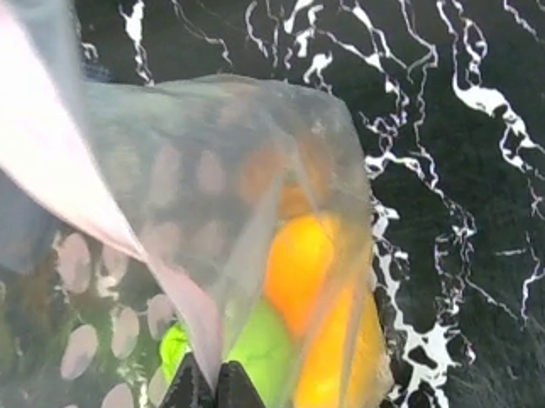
Quick one: depth of point (193, 49), in cm? It's about 46.4 centimeters away.
Depth to point (471, 295), please. Measure in cm. 39.2 centimeters or so.
How far from the camera would you say point (229, 27) is, in cm? It's 46.3 centimeters away.
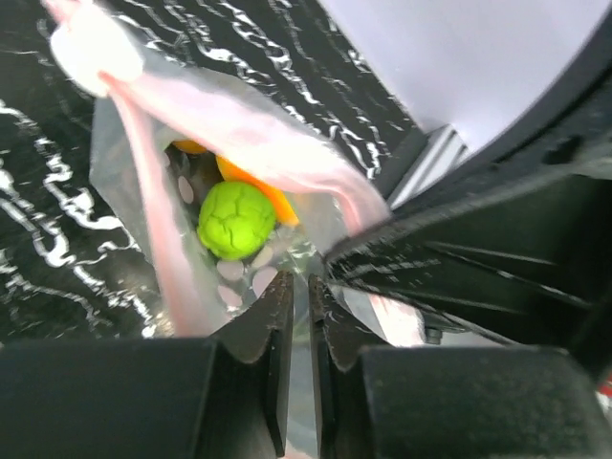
Quick one: depth of point (12, 262), in cm? It's about 29.4 centimeters away.
Depth to point (526, 194), please. Measure in cm. 9.6 centimeters or so.
How far from the camera would you say point (229, 241) is, in cm? It's 33.6 centimeters away.
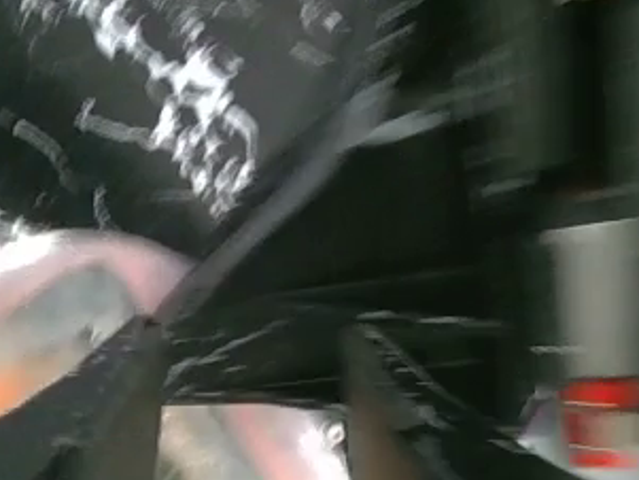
Quick one: depth of point (415, 345), in cm? It's about 14.5 centimeters away.
Depth to point (128, 30), please. Measure in cm. 43.6 centimeters or so.
How far from the camera would you say point (582, 389) is, in cm? It's 12.6 centimeters away.
